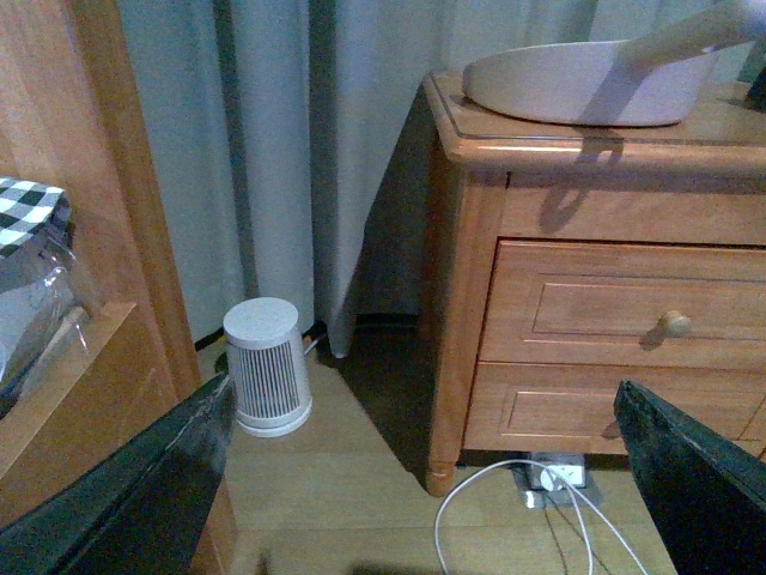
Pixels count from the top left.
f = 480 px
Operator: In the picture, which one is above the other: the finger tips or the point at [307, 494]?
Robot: the finger tips
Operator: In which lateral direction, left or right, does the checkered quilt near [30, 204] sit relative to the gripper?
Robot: left
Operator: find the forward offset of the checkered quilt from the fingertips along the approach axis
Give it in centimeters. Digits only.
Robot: 20.9
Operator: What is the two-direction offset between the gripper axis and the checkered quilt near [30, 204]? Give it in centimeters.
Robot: 22.9 to the left, 3.0 down
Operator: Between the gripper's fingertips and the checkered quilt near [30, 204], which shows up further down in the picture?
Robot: the gripper's fingertips
